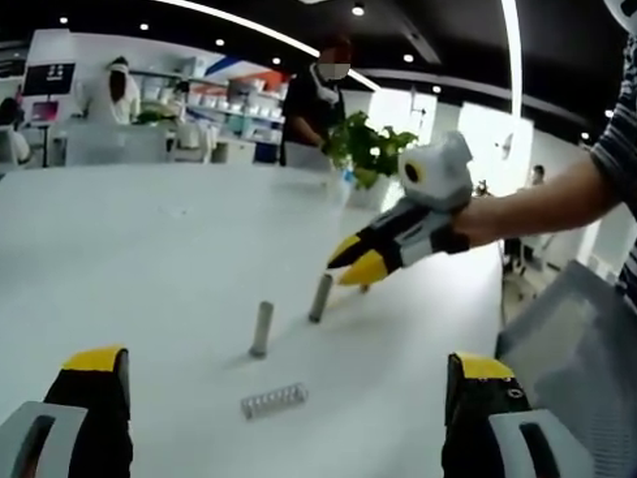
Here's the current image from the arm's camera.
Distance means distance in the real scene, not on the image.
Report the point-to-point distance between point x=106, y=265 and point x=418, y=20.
Going straight from point x=106, y=265 to point x=418, y=20 covers 4.224 meters.
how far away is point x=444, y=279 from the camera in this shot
The z-distance from the camera to point x=444, y=279 is 0.507 meters.
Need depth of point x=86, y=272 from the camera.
The distance from the camera to point x=86, y=272 comes out to 0.254 meters.
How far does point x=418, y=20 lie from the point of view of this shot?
In camera coordinates, point x=418, y=20 has a depth of 2.710 meters.
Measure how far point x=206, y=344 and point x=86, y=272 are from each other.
Point x=86, y=272 lies at a distance from point x=206, y=344 of about 0.194 meters.
